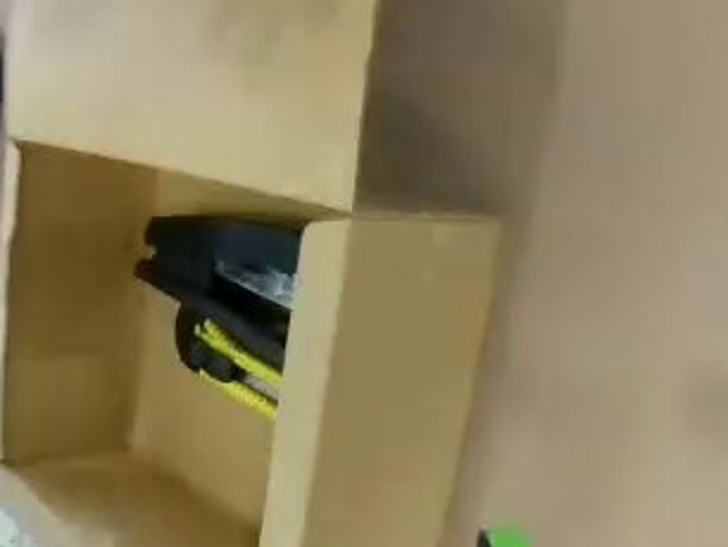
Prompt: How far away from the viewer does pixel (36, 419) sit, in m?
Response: Its depth is about 0.443 meters.

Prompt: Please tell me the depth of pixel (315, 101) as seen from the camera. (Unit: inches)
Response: Close to 10.6 inches.

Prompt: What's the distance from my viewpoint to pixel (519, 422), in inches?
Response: Maybe 12.5 inches.

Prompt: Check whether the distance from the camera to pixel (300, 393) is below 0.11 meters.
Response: no

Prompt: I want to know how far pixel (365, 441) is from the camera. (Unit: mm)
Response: Roughly 285 millimeters from the viewpoint.

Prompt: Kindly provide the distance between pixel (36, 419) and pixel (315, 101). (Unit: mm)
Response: Best guess: 274 millimeters.

